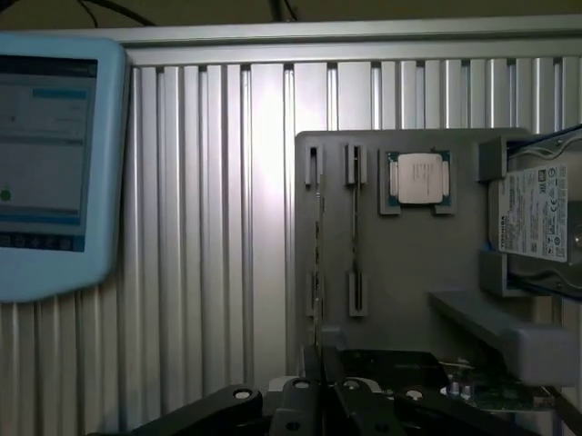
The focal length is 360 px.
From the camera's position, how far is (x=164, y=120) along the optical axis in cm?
33.4

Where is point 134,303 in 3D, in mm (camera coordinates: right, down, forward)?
(-146, 76, 332)

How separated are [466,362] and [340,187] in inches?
6.92

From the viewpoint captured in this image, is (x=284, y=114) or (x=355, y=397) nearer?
(x=355, y=397)

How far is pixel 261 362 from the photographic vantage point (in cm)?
33.0

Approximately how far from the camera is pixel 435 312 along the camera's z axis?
0.315 metres

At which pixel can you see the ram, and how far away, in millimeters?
(319, 272), 316 millimeters

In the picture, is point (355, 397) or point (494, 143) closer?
point (355, 397)

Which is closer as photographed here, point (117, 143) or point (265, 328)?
point (117, 143)

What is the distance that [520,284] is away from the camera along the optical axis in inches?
10.63

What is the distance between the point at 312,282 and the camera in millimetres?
315

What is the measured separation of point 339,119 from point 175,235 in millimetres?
185

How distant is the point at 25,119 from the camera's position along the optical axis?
0.304 m

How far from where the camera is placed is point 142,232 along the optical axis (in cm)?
33.2

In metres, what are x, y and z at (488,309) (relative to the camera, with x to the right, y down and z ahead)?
(0.138, 0.061, 0.247)

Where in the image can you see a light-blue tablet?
(46, 154)

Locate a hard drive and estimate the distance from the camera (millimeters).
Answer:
(536, 218), 242 millimeters

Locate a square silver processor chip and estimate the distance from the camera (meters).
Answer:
(418, 177), 0.302 meters

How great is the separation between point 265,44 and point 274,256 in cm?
19.8

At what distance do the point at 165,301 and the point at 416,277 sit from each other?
231 millimetres

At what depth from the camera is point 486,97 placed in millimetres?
321
